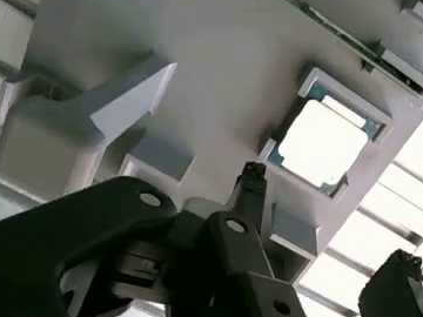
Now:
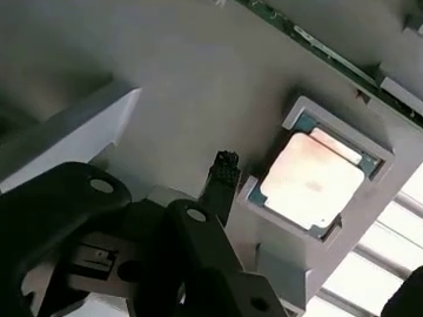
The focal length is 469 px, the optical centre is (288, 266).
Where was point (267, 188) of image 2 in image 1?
[284, 149]
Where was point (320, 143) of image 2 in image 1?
[330, 109]
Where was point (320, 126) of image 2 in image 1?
[330, 94]
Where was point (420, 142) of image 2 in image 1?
[415, 106]
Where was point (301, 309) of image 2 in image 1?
[312, 256]
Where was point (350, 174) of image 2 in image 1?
[356, 136]
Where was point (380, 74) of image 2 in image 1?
[381, 48]
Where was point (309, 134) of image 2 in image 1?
[321, 101]
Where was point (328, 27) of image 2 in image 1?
[337, 9]
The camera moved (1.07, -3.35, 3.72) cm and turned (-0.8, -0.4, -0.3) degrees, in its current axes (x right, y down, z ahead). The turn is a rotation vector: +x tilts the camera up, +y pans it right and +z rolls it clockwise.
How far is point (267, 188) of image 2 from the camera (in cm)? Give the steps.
Match in image 1: (284, 149)
Lens distortion: small
Corrected for the turn = (284, 149) rotated by (0.8, 0.4, 0.3) degrees = (288, 142)
Parallax in y = 142 − 188 = -46 px
Pixels from centre = 142 − 266 = -124 px
Depth = (focal length × move down − pixels from centre × move ahead) ÷ parallax = (469 × (-3.35) − (-124) × 3.72) ÷ (-46) = (-1571.15 − (-461.28)) ÷ (-46) = -1109.87 ÷ (-46) = 24.1 cm
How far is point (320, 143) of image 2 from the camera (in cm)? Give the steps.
Match in image 1: (330, 109)
Lens distortion: small
Corrected for the turn = (330, 109) rotated by (0.8, 0.4, 0.3) degrees = (334, 102)
Parallax in y = 102 − 143 = -41 px
Pixels from centre = 102 − 266 = -164 px
Depth = (focal length × move down − pixels from centre × move ahead) ÷ parallax = (469 × (-3.35) − (-164) × 3.72) ÷ (-41) = (-1571.15 − (-610.08)) ÷ (-41) = -961.07 ÷ (-41) = 23.4 cm
